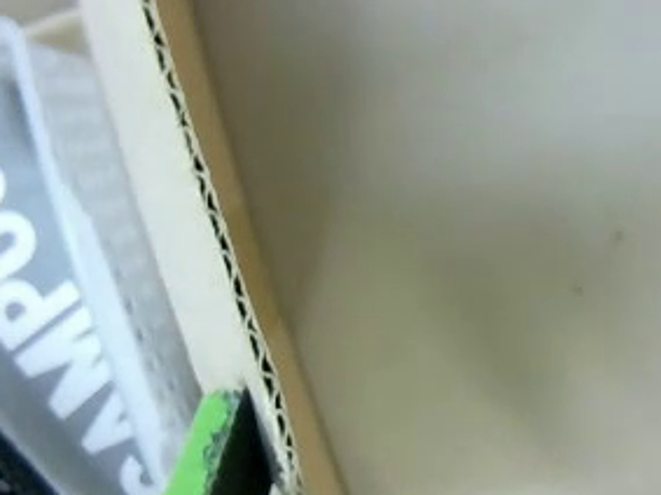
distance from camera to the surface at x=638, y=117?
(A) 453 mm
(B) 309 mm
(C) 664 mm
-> (B) 309 mm
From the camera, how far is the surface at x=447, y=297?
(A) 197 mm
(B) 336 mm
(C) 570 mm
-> (B) 336 mm
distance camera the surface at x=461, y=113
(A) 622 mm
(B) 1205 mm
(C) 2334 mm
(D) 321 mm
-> (D) 321 mm
